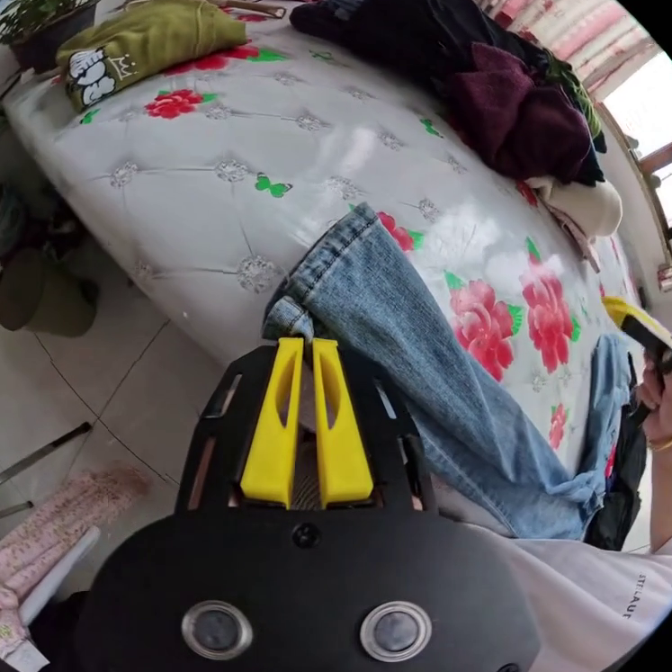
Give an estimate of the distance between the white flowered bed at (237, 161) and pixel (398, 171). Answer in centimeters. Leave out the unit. 19.3
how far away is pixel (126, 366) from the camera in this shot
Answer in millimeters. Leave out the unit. 764
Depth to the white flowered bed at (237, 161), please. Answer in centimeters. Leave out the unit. 20.5
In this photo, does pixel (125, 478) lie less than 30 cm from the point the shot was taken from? no
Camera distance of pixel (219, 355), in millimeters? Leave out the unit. 207
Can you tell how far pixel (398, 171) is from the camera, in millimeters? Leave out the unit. 274
